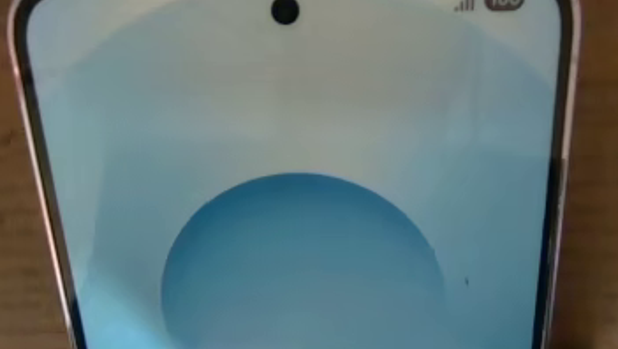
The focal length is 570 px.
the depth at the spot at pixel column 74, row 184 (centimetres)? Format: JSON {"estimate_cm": 8.2}
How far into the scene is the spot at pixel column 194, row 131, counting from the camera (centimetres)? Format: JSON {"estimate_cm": 7.9}
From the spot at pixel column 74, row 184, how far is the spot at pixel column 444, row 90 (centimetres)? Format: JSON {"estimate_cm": 5.3}
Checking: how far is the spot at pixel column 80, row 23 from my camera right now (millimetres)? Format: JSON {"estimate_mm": 77}
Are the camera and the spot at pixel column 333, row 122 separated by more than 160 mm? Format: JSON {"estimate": false}
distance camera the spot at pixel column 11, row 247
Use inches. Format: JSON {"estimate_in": 3.5}
